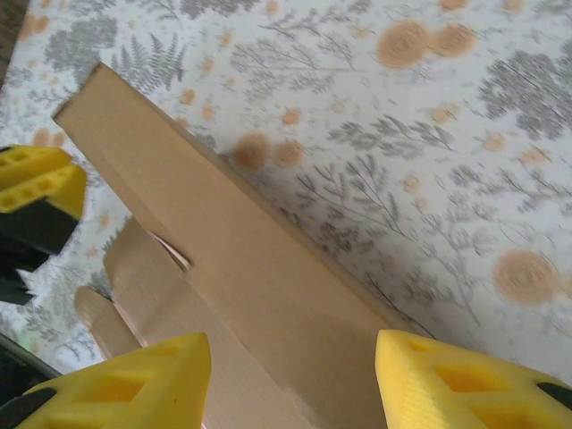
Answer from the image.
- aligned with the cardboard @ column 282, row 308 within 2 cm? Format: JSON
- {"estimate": false}
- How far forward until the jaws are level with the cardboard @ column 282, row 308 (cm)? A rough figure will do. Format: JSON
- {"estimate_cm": 5}
